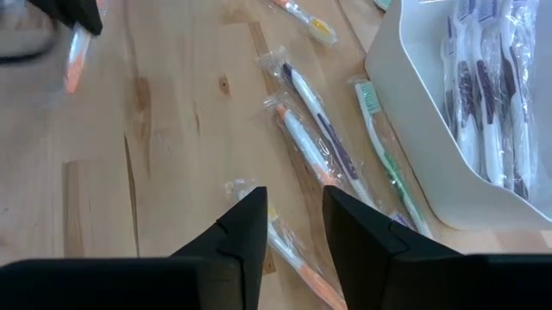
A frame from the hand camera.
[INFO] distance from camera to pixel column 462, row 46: 23.1 centimetres
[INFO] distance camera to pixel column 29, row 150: 20.0 centimetres
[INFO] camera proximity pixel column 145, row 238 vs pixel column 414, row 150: pixel column 145, row 238
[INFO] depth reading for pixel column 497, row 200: 16.1 centimetres
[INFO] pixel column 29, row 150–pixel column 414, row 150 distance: 28.8 centimetres
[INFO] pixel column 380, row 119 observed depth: 24.2 centimetres
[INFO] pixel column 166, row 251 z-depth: 18.7 centimetres
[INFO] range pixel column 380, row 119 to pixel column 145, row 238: 20.6 centimetres
